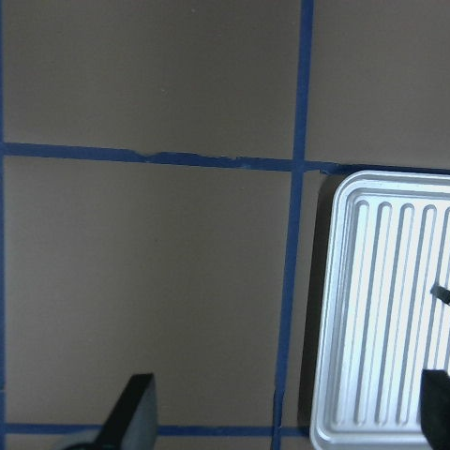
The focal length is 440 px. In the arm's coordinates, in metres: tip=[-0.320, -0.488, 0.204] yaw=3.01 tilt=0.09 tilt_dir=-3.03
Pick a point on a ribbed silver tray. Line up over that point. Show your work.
Ribbed silver tray: pixel (411, 233)
Going straight down, the gripper lands at: (246, 270)
Error right in the picture: about 0.145 m
Error up in the picture: about 0.027 m
Picture right, in the arm's axes = (cos(yaw), sin(yaw)) = (cos(3.01), sin(3.01)) = (-0.991, 0.131)
Picture up, in the arm's axes = (-sin(yaw), cos(yaw)) = (-0.131, -0.991)
Move = error right * picture right + error up * picture up = 0.145 * (-0.991, 0.131) + 0.027 * (-0.131, -0.991) = (-0.147, -0.008) m
Goal = tip + move = (-0.320, -0.488) + (-0.147, -0.008) = (-0.467, -0.496) m
Length of the move = sqrt((-0.147)^2 + (-0.008)^2) = 0.147 m
Lined up before moving (within 0.02 m)? 0.147 >= 0.02, so no
